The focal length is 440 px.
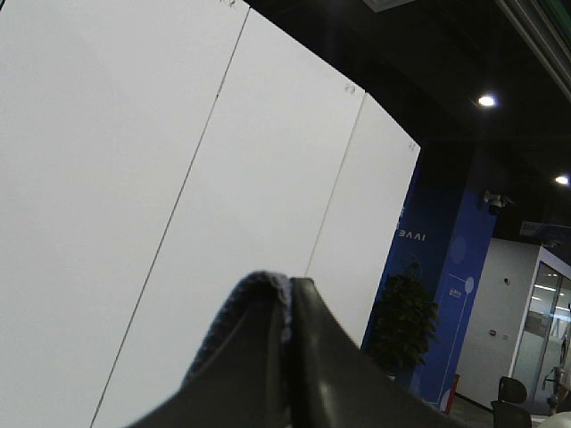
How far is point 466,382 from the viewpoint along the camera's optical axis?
693.5 centimetres

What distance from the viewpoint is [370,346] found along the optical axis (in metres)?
5.67

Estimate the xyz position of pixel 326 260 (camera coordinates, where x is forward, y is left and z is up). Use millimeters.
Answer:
(1238, -121, -187)

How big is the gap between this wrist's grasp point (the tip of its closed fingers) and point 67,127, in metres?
0.79

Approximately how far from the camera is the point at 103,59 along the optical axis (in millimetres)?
821

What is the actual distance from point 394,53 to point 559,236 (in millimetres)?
4396

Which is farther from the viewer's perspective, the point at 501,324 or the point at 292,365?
the point at 501,324

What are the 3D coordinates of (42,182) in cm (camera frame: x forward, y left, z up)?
(77.7, 42.3, 2.1)

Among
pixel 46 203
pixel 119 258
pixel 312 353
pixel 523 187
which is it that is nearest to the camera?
pixel 312 353

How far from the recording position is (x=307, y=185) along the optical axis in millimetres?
1153

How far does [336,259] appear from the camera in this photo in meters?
1.27

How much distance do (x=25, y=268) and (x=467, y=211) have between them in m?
6.02

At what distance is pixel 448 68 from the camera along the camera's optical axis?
409.6 centimetres

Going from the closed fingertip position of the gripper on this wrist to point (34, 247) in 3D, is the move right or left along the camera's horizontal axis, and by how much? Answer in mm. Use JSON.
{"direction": "left", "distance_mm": 437}

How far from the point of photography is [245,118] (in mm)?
1019

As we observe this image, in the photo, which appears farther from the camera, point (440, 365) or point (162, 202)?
point (440, 365)

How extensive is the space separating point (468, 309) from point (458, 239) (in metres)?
1.13

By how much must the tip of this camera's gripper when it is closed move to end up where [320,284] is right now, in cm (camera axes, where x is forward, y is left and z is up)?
(111.1, -10.3, -22.2)

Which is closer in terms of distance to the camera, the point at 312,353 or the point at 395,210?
the point at 312,353

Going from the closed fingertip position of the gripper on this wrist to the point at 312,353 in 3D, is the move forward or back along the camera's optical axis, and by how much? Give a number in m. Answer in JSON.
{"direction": "back", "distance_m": 0.040}

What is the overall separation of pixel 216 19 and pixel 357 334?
3.297ft

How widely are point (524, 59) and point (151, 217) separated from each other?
3753 mm

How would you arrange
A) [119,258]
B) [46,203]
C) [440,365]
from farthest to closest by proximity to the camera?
[440,365]
[119,258]
[46,203]

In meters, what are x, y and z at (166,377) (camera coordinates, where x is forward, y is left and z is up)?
(0.950, 0.252, -0.393)

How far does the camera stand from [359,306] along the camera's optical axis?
4.533 ft

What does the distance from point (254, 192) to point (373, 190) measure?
0.46 meters

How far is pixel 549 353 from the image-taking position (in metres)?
6.87
